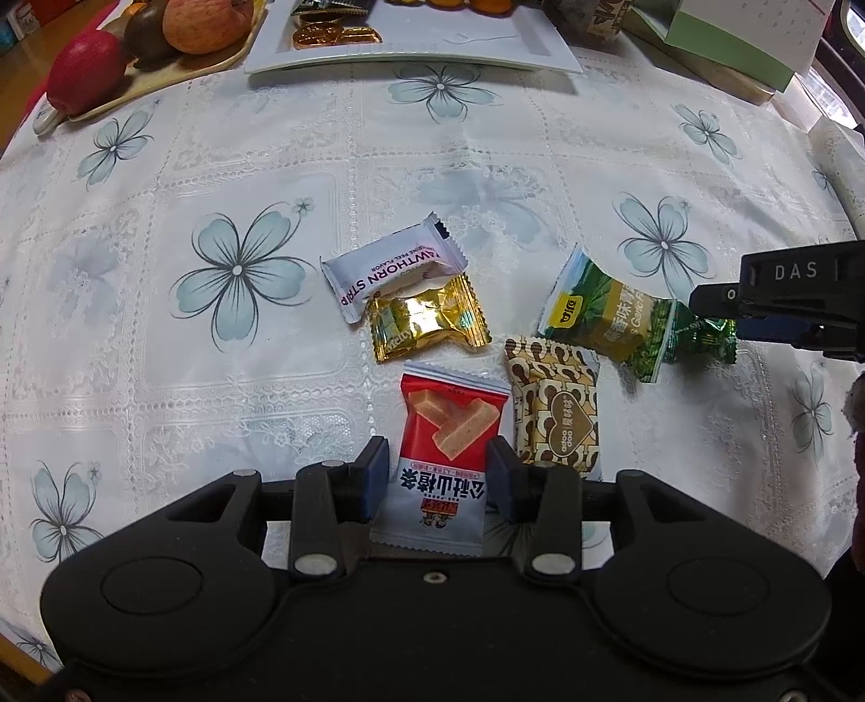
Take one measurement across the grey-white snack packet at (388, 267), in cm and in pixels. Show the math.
Actual size: about 6.2 cm
Edge pixels: (335, 293), (452, 238)
Apparent size = sqrt((452 - 335)^2 + (293 - 238)^2) = 129 px
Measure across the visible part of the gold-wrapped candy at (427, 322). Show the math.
Actual size: about 5.0 cm
Edge pixels: (372, 337), (480, 308)
Apparent size = sqrt((480 - 372)^2 + (337 - 308)^2) = 112 px
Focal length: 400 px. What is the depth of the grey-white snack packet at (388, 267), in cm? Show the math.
Distance from the camera = focal length * actual size / apparent size = 400 * 6.2 / 129 = 19.2 cm
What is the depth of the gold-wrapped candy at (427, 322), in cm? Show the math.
Distance from the camera = focal length * actual size / apparent size = 400 * 5.0 / 112 = 17.9 cm
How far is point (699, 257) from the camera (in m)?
0.224
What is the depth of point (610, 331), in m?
0.175
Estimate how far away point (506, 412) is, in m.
0.179
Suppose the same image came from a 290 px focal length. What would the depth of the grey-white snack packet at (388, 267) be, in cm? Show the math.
Distance from the camera = focal length * actual size / apparent size = 290 * 6.2 / 129 = 13.9 cm
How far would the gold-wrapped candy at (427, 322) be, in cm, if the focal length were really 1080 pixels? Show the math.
Distance from the camera = focal length * actual size / apparent size = 1080 * 5.0 / 112 = 48.2 cm
